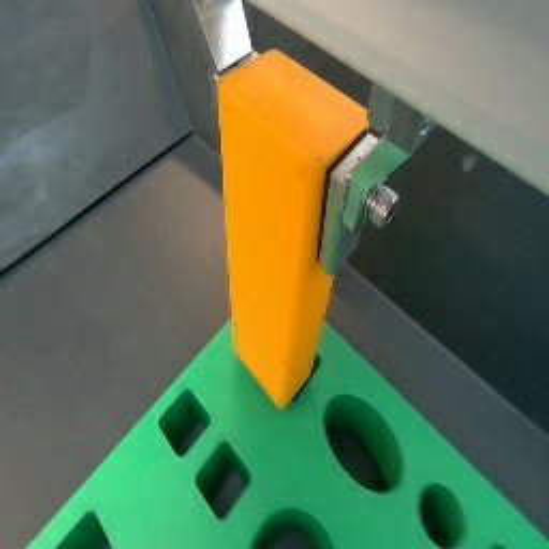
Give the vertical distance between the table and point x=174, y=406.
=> Its height is 4.5 cm.
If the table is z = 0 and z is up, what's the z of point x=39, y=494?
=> Its height is 0.0 cm.
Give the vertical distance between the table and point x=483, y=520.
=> It's 5.1 cm up.
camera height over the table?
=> It's 26.9 cm up.
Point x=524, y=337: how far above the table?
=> Its height is 4.6 cm.
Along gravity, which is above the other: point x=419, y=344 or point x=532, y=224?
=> Point x=532, y=224 is higher.
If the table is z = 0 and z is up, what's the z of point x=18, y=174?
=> It's 4.1 cm up.
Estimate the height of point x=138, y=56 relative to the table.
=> Its height is 6.8 cm.
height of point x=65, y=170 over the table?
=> Its height is 2.9 cm.
